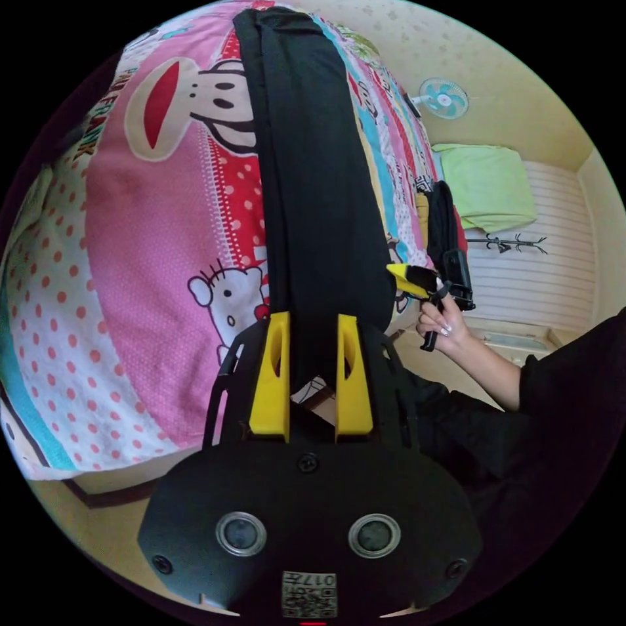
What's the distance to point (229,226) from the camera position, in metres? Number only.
0.106
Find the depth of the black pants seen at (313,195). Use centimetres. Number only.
14.8
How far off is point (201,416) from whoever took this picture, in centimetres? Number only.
10.2
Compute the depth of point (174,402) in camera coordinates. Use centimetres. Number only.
8.8
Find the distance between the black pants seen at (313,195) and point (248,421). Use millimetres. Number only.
174
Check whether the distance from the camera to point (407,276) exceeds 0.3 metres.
Nope
